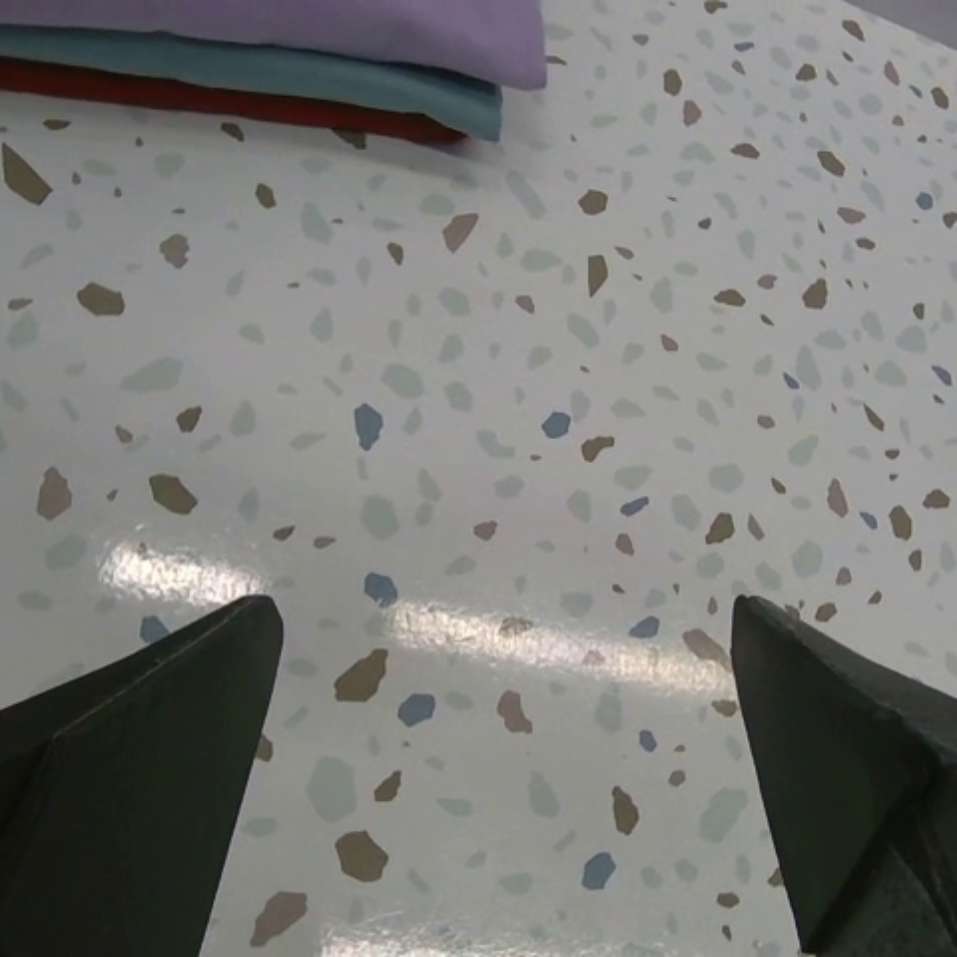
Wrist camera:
Question: Could you work out how far sideways the hand has to go to line up with the cloth at x=477, y=38? Give it in cm. No need to be exact. Count left as positive.
Answer: 2

Question: Would the cloth at x=477, y=38 remain out ahead of the end effector after it moves 16 cm forward? Yes or no?
Answer: Yes

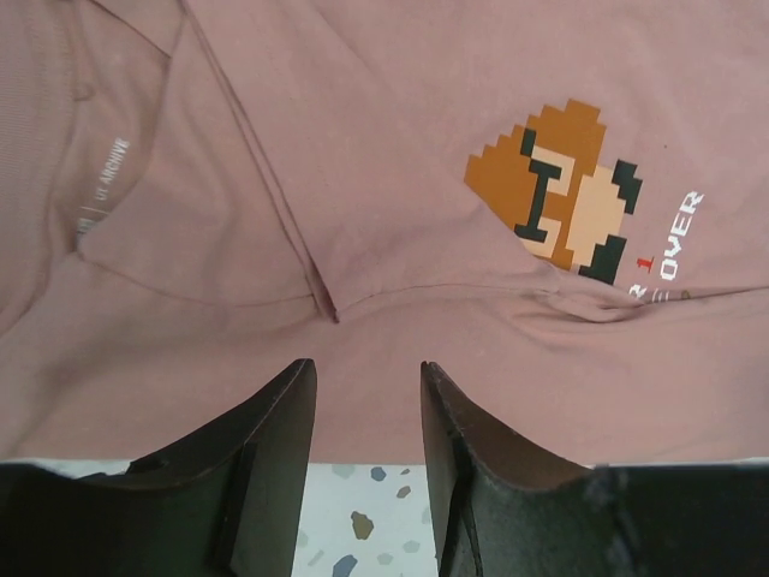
Question: Could you work out how far sideways the hand has to go to line up with the cloth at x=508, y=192? Give it in cm. No need to be exact. Use signs: + is left.
Answer: -7

Question: Would the cloth remain out ahead of the end effector after it moves 30 cm forward? Yes or no?
Answer: No

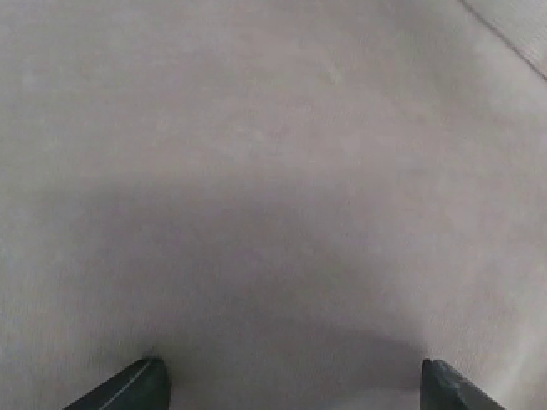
Question: Would the cloth at x=306, y=126 remain out ahead of the end effector after it moves 1.8 cm forward? Yes or no?
Answer: Yes

